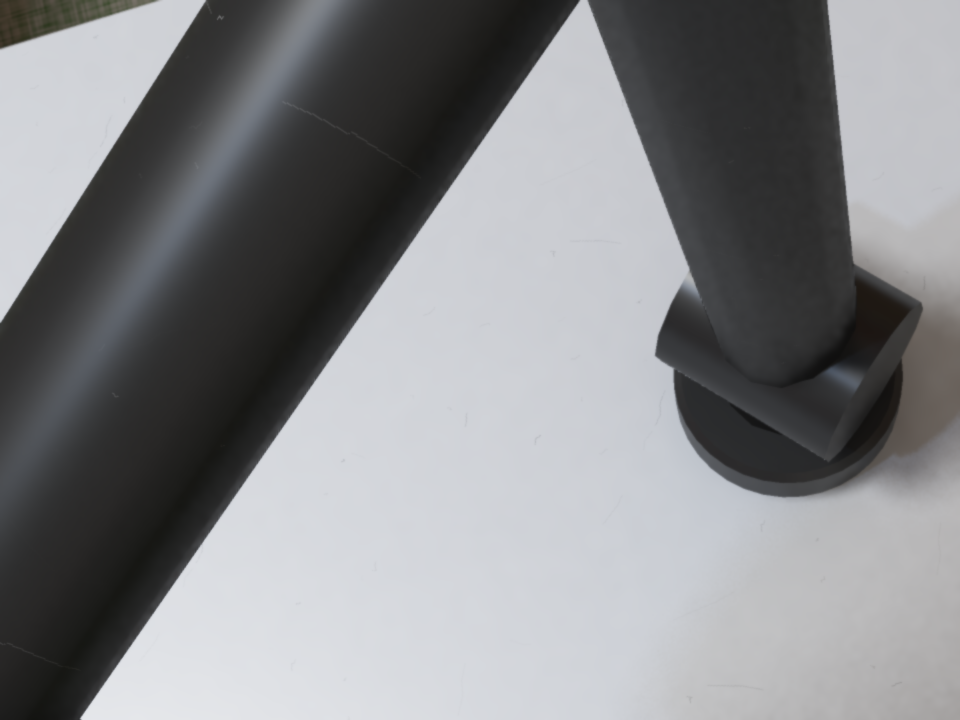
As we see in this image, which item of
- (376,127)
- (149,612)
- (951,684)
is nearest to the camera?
(376,127)

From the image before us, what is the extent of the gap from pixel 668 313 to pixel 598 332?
135 mm

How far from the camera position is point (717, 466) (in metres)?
1.086

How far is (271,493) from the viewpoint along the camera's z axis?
1.130m

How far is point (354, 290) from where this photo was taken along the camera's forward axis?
0.472 metres

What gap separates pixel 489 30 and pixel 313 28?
0.036 meters

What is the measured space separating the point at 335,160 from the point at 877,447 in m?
0.673

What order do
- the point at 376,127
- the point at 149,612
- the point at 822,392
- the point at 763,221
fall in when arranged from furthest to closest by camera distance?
the point at 822,392
the point at 763,221
the point at 149,612
the point at 376,127

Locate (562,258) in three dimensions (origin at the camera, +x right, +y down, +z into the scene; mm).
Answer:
(44, -54, 1152)

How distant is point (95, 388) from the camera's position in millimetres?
466

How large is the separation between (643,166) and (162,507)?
71.4 centimetres

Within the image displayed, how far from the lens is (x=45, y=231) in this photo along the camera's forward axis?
3.922 feet

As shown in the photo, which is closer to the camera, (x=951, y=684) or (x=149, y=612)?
(x=149, y=612)

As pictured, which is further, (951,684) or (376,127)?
(951,684)

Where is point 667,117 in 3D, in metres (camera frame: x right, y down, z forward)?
(0.055, -0.072, 0.638)

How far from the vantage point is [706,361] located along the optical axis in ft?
3.294

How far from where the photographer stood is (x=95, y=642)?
49.7 cm

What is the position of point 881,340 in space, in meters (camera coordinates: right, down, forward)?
(0.181, -0.009, 0.974)

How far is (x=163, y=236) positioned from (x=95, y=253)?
1.8 cm

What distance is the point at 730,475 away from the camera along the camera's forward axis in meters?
1.085

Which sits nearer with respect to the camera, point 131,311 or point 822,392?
point 131,311

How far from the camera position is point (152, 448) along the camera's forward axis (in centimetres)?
47.1

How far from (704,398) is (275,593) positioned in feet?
0.794
